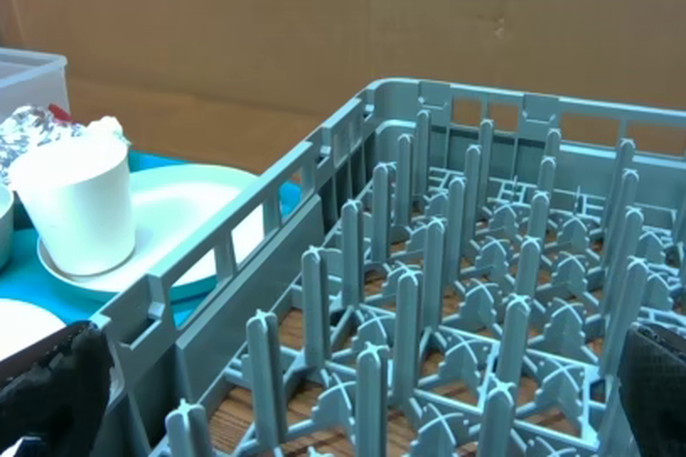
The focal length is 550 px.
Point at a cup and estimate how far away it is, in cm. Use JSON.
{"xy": [68, 176], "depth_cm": 36.7}
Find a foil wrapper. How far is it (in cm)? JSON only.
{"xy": [34, 127], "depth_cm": 46.8}
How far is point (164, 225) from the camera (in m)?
0.464
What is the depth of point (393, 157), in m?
0.517
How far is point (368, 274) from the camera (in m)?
0.397
